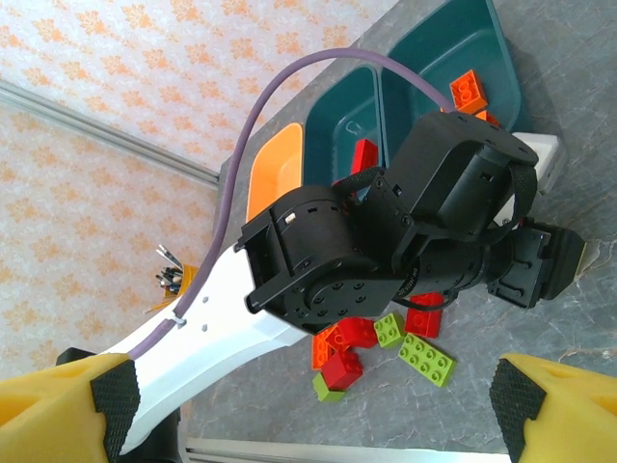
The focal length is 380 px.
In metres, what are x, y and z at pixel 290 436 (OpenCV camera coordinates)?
(-0.032, 0.306, 0.550)

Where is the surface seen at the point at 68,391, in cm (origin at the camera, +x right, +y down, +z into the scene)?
(-4.5, 3.0, 7.0)

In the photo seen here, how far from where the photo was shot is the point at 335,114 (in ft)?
2.181

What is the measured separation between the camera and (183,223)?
103.7cm

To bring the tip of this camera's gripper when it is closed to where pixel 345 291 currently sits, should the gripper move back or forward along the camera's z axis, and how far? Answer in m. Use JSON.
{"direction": "forward", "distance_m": 0.115}

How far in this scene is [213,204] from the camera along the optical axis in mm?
1124

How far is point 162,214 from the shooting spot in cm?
100.5

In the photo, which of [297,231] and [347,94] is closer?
[297,231]

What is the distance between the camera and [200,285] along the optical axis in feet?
0.796

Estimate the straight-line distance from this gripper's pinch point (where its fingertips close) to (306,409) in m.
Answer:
0.503

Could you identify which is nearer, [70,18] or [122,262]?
[70,18]

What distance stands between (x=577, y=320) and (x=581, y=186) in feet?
0.413

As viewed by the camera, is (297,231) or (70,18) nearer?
(297,231)

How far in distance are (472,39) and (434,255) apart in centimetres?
40.5

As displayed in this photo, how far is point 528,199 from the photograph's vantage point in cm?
21.5

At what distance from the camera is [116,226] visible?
0.912m

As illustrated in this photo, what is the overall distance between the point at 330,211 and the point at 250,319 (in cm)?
7.7

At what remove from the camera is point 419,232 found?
21.5cm

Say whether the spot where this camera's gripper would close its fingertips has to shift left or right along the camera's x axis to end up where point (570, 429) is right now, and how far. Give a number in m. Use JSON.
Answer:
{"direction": "right", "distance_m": 0.045}

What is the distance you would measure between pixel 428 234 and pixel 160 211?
91.8cm

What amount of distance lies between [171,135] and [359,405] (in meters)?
0.826

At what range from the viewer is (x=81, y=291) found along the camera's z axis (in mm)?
813

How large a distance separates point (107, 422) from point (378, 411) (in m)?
0.429

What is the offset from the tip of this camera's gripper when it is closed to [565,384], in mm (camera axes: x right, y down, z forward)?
(49, -5, -21)

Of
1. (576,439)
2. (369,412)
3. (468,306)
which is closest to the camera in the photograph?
(576,439)

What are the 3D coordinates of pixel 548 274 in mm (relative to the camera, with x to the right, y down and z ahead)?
(180, 35, 285)

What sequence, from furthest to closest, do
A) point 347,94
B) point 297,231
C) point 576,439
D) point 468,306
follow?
point 347,94, point 468,306, point 297,231, point 576,439
